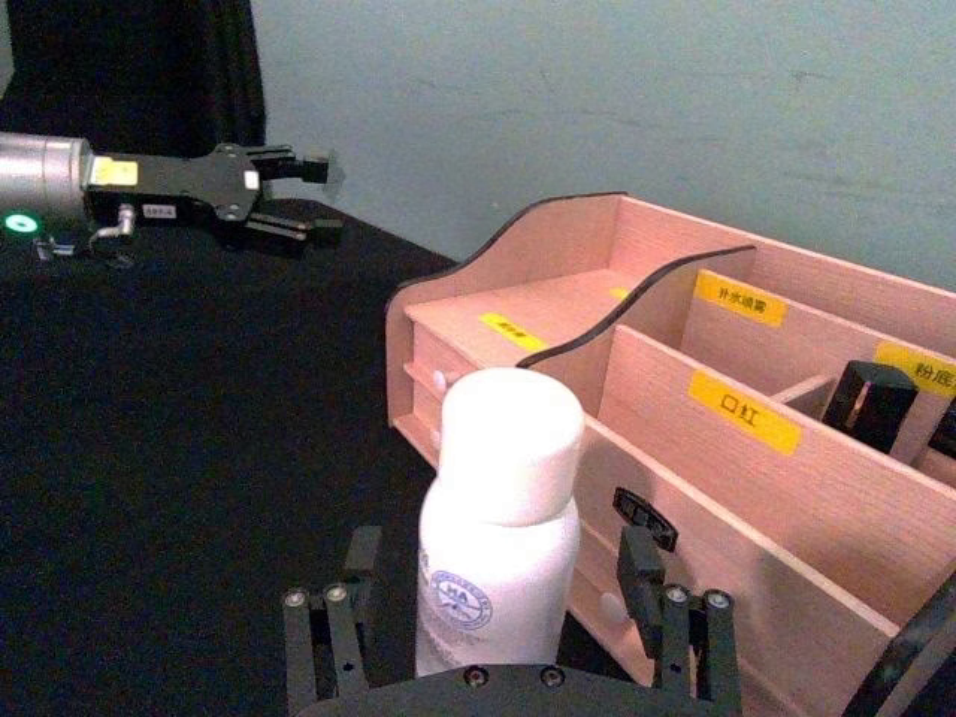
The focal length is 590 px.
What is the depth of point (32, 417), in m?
0.37
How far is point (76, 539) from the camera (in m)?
0.28
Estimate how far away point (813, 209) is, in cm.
39.3
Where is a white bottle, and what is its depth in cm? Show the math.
Position in the image: (499, 529)
Edges: (420, 520), (578, 526)
Span in the image = sqrt((578 - 420)**2 + (526 - 520)**2) = 158 px
Real span ~ 4.1 cm
Depth = focal length * real span / span in the image = 590 * 4.1 / 158 = 15.3 cm
